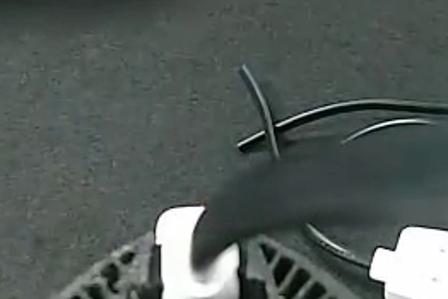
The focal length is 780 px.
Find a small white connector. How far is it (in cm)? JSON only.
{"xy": [199, 296], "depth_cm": 11.7}
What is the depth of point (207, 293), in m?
0.117
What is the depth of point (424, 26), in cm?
36.3
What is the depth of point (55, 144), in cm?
36.0
